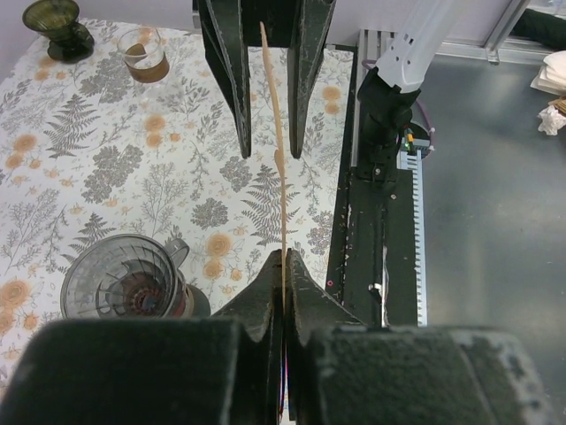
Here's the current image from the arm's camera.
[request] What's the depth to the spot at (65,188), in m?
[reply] The depth of the spot at (65,188) is 0.600 m.
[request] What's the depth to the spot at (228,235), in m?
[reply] The depth of the spot at (228,235) is 0.569 m.
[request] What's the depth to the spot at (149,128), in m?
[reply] The depth of the spot at (149,128) is 0.661 m.
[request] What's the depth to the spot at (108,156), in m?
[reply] The depth of the spot at (108,156) is 0.631 m.
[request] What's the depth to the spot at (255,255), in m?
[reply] The depth of the spot at (255,255) is 0.554 m.
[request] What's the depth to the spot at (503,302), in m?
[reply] The depth of the spot at (503,302) is 0.526 m.
